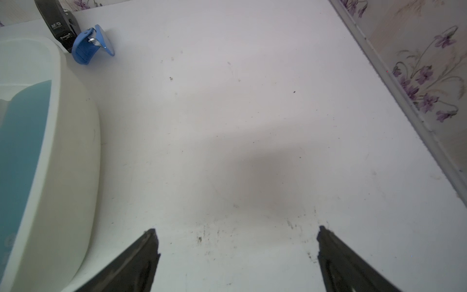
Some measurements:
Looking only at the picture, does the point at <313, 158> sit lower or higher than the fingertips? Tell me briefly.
The point at <313, 158> is higher in the picture.

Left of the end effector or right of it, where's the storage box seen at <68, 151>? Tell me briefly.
Confirmed: left.

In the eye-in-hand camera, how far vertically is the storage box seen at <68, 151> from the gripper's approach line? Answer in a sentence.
I'd say 21 millimetres up.

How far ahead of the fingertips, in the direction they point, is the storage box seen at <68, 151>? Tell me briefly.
Roughly 60 millimetres ahead of the tips.

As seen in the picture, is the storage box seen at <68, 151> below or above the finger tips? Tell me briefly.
In the picture, the storage box seen at <68, 151> is above the finger tips.

